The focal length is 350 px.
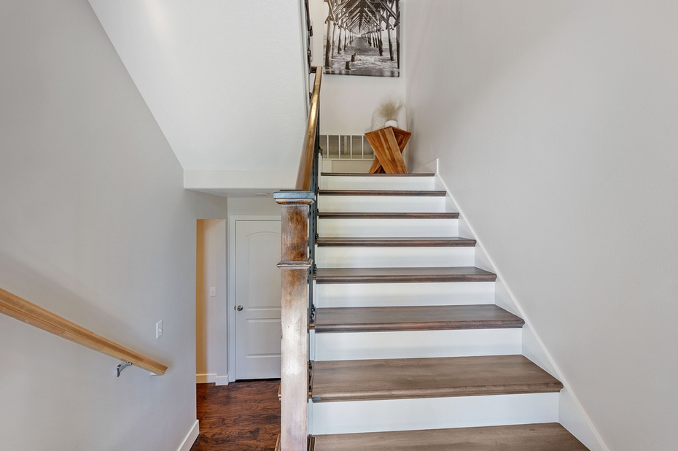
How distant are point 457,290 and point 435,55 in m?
2.09

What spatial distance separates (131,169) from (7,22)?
89cm

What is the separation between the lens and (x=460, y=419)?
1.33 m

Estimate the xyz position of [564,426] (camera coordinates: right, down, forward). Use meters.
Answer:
(0.86, 0.77, 1.30)

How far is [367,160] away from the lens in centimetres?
421

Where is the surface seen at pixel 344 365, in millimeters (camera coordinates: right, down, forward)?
(25, 611, 1513)

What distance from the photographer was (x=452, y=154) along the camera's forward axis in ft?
8.36

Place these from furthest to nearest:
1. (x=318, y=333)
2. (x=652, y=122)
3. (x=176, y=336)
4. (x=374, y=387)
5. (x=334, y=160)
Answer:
(x=334, y=160) → (x=176, y=336) → (x=318, y=333) → (x=374, y=387) → (x=652, y=122)

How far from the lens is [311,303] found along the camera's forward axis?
161 cm

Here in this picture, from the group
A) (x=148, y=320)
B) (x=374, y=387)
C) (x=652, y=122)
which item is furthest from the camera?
(x=148, y=320)

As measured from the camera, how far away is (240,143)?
2.63 meters

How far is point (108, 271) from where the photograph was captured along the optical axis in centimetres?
189

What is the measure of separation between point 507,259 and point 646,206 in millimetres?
805

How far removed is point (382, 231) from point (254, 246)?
245cm

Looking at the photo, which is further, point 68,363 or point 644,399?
point 68,363

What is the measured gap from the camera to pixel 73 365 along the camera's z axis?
1598 mm

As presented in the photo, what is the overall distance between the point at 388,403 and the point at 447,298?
73cm

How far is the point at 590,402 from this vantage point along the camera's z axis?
1183 millimetres

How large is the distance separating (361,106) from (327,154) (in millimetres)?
707

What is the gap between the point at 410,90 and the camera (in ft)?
12.9

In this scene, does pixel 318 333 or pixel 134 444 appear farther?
pixel 134 444

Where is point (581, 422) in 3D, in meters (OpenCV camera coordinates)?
(0.86, 0.70, 1.21)

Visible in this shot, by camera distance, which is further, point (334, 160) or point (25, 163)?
point (334, 160)
